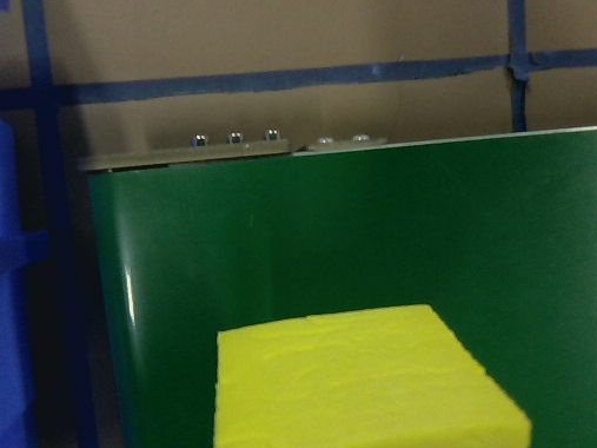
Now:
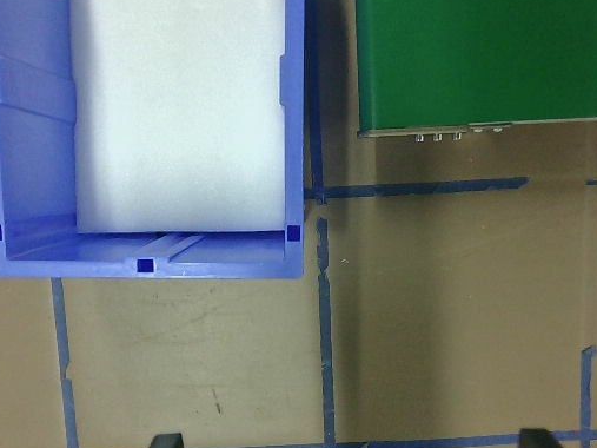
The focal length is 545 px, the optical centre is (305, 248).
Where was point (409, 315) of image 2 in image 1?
out of view
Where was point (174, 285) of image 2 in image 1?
out of view
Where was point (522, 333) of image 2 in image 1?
out of view
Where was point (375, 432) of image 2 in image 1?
out of view
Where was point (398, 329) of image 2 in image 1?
out of view
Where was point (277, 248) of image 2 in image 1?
out of view
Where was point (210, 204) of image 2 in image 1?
out of view
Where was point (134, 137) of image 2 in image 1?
out of view
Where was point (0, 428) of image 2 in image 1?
out of view
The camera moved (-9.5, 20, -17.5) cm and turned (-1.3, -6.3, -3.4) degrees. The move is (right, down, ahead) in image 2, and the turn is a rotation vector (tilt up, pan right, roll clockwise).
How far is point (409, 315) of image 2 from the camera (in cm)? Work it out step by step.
Match in image 1: out of view, so can't triangulate
Depth by eye ≈ 49.8 cm
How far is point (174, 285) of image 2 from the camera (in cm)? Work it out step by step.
Match in image 1: out of view, so can't triangulate
Depth by eye ≈ 49.6 cm
